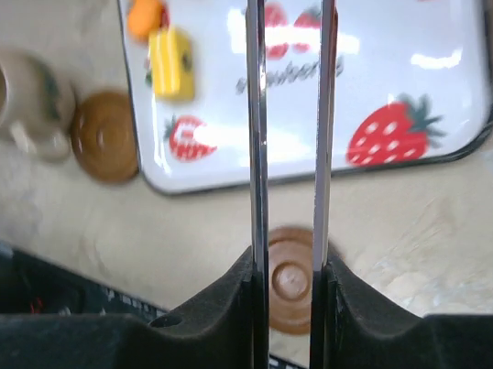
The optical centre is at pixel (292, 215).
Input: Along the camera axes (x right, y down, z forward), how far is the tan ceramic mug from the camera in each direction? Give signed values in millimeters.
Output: (-267, -120, 365)
